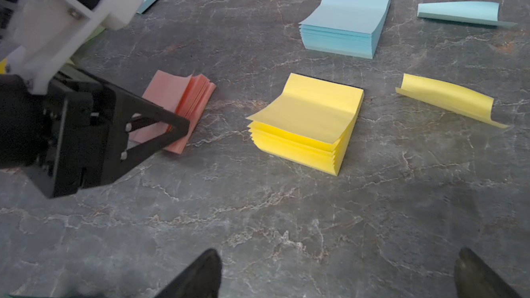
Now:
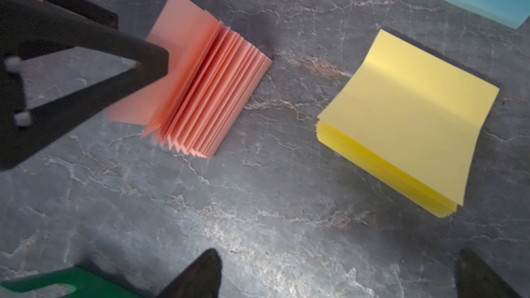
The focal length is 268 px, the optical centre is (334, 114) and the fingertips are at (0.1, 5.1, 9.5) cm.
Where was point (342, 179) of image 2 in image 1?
[275, 171]
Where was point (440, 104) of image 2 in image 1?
[330, 106]
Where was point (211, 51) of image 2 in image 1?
[182, 103]
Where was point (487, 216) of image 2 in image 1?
[371, 169]
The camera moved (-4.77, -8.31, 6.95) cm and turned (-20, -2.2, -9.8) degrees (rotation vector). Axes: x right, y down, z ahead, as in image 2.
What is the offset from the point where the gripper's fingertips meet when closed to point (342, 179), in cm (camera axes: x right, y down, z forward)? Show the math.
In image 1: (275, 171)
Lens distortion: small
Without the rotation = (275, 171) rotated by (20, 2.2, 9.8) degrees = (285, 67)
Disparity in y = 67 - 179 = -112 px
Pixels from centre = 67 - 114 = -47 px
Depth = (focal length * move down - pixels from centre * move ahead) / disparity = (268 * (-8.31) - (-47) * 6.95) / (-112) = (-2227.08 - (-326.65)) / (-112) = -1900.43 / (-112) = 17.0 cm
Right of the camera ~ 0.5 cm
Down from the camera ~ 3.9 cm
Offset = (right, down, depth) - fingertips = (0.5, 3.9, 17.0) - (0.1, 5.1, 9.5) = (0.4, -1.2, 7.5) cm
Between the fingers? no
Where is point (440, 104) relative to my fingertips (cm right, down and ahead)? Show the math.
In image 1: (330, 106)
Lens distortion: small
Without the rotation = (330, 106) rotated by (20, 2.2, 9.8) degrees = (350, 8)
Disparity in y = 8 - 104 = -96 px
Pixels from centre = 8 - 114 = -106 px
Depth = (focal length * move down - pixels from centre * move ahead) / disparity = (268 * (-8.31) - (-106) * 6.95) / (-96) = (-2227.08 - (-736.7)) / (-96) = -1490.38 / (-96) = 15.5 cm
Right of the camera = (x - centre x) * depth / focal length = (440 - 334) * 15.5 / 268 = 6.1 cm
Down from the camera = (y - centre y) * depth / focal length = (104 - 114) * 15.5 / 268 = -0.6 cm
Offset = (right, down, depth) - fingertips = (6.1, -0.6, 15.5) - (0.1, 5.1, 9.5) = (6.0, -5.7, 6.0) cm
Between the fingers? no
